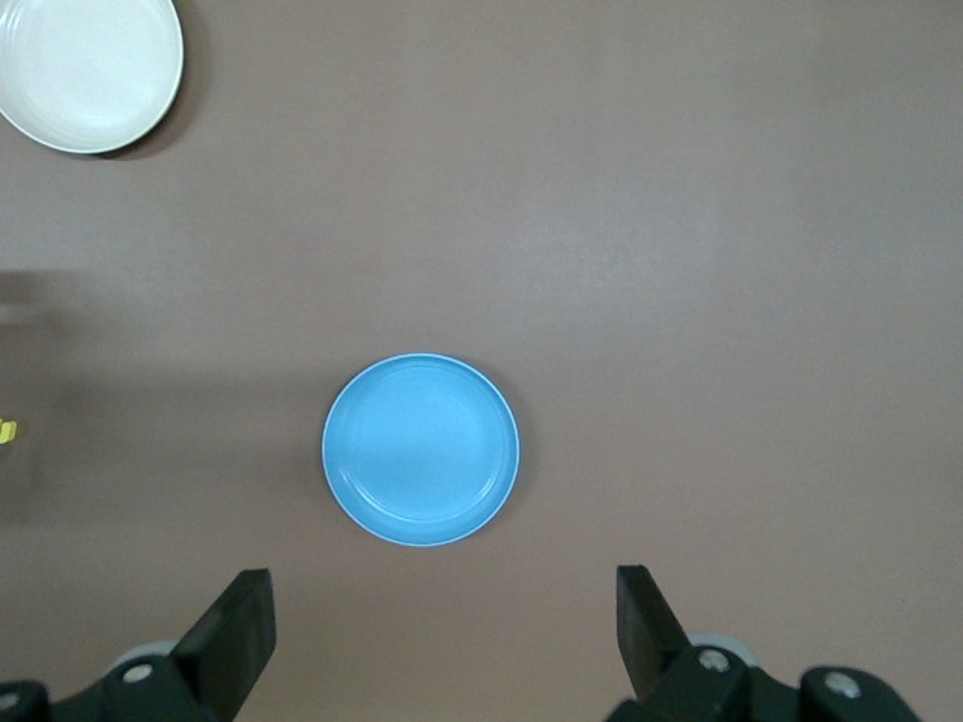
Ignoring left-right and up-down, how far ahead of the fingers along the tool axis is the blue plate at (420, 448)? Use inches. About 17.0 in.
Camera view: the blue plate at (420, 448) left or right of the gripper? I'm going with left.
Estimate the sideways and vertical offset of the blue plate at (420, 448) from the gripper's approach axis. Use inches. It's 2.0 in left and 3.1 in down.
